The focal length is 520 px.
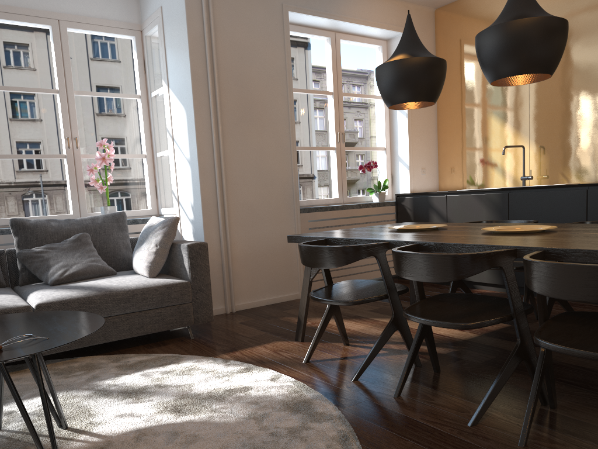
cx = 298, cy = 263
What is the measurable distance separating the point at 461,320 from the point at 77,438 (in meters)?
1.60

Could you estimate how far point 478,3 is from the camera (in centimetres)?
503

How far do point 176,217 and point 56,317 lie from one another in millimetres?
1517

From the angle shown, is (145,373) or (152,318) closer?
(145,373)

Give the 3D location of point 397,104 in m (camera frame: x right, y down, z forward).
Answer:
(0.61, -0.99, 3.21)

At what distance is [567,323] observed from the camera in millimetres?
1885

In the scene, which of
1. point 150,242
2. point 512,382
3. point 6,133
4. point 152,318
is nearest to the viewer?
point 512,382

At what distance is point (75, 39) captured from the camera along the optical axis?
48.9 metres

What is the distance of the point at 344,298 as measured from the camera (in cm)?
263

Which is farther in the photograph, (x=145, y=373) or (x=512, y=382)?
(x=145, y=373)

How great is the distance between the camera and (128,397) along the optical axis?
2.47m

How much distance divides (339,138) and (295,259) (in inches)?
52.8

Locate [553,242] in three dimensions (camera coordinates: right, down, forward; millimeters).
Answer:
(1010, -83, 2046)

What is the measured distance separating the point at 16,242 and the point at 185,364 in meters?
1.68

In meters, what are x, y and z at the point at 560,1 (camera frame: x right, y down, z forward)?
(2.23, -2.23, 4.41)

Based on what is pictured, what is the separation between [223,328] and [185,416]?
156cm

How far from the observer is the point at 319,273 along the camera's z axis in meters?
4.85

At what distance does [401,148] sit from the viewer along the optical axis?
5444 mm

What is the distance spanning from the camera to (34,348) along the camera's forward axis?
1.71m

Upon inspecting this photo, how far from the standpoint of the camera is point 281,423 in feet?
6.87

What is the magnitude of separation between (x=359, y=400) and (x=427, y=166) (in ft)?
12.5

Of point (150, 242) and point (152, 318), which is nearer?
point (152, 318)

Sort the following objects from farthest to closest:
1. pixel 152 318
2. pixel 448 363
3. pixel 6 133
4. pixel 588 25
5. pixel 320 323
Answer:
1. pixel 6 133
2. pixel 588 25
3. pixel 152 318
4. pixel 320 323
5. pixel 448 363
